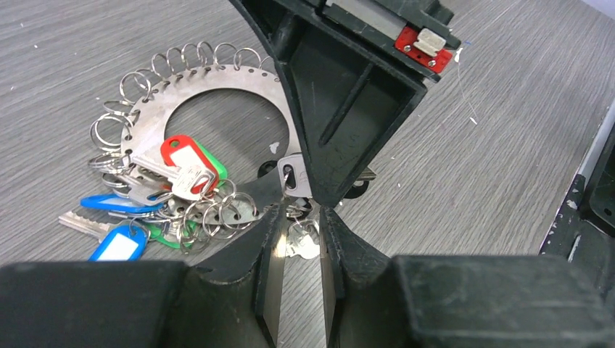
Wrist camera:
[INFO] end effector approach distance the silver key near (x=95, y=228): 1 cm
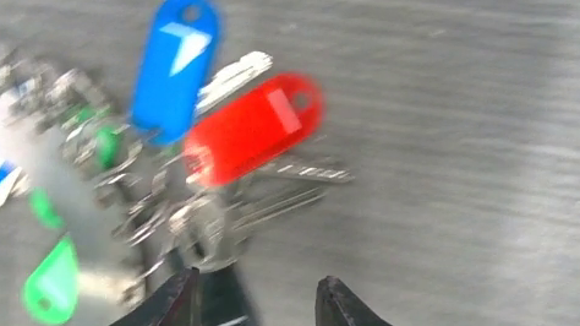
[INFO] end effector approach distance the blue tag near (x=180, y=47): 7 cm
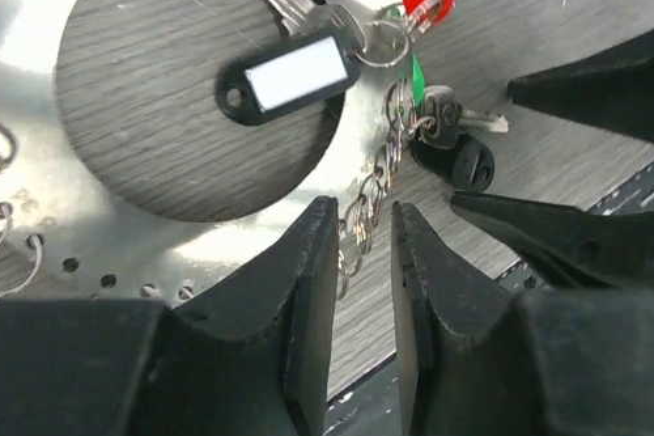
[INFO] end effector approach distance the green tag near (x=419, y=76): 7 cm
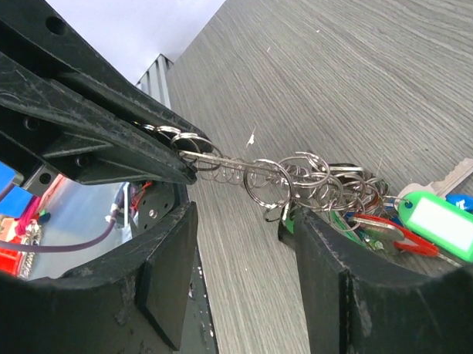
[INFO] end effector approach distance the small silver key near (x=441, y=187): 3 cm
